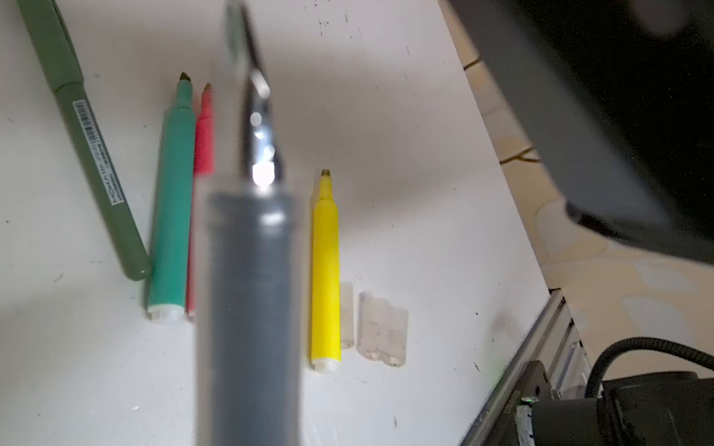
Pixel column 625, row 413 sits 15.5 inches from the camera.
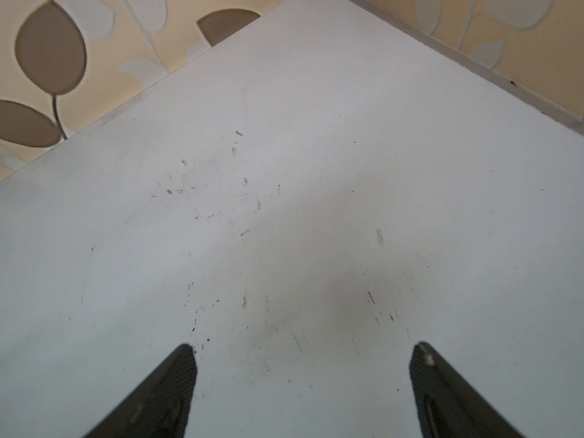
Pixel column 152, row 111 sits 15.8 inches from the camera.
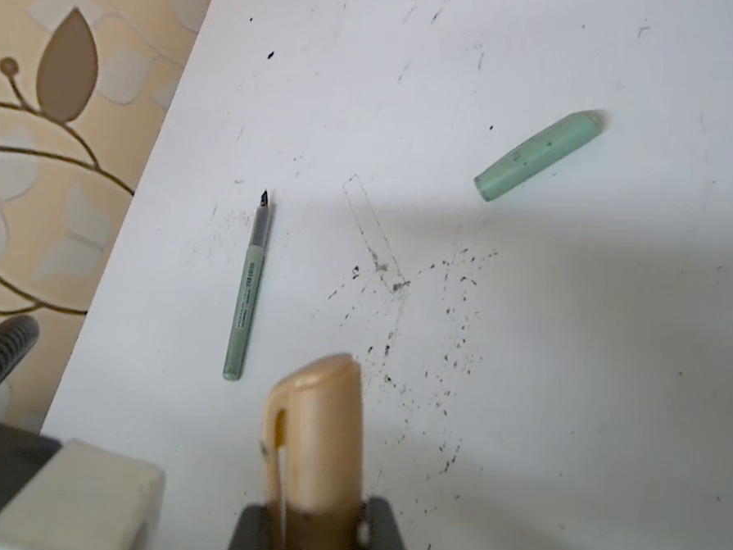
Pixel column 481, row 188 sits 10.7 inches from the camera.
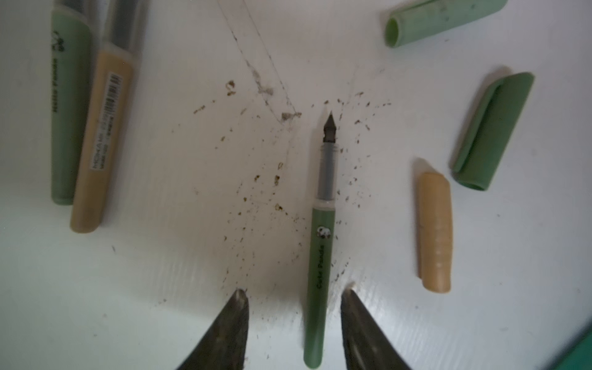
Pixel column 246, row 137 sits 4.2 inches from the camera.
